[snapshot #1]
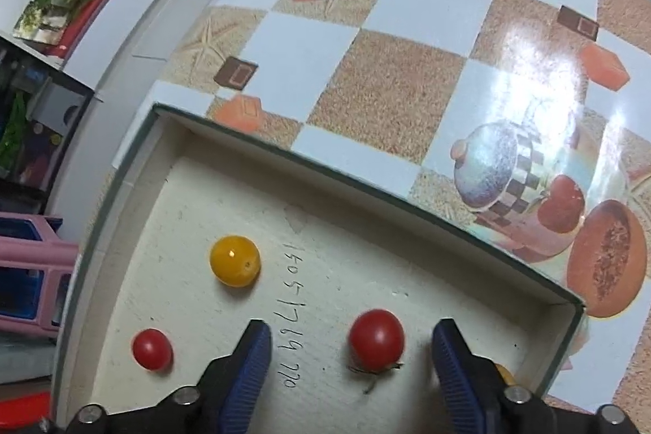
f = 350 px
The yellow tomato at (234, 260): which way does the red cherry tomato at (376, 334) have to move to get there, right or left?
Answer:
left
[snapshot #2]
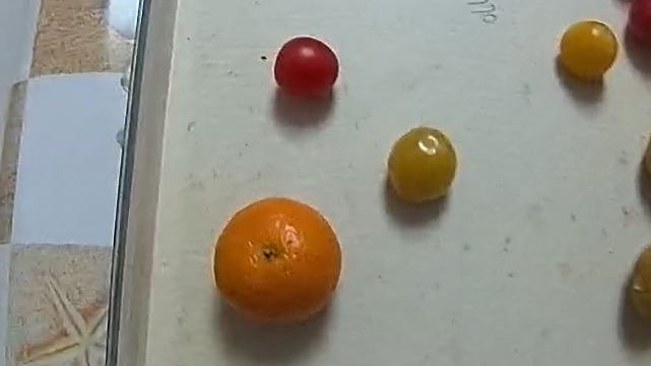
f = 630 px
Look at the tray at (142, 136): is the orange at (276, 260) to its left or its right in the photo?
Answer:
right
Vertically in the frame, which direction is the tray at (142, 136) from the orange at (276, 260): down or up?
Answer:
up
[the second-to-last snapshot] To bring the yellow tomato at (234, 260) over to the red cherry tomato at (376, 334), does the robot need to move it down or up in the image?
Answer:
down
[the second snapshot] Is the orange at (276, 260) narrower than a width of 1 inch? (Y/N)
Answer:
N
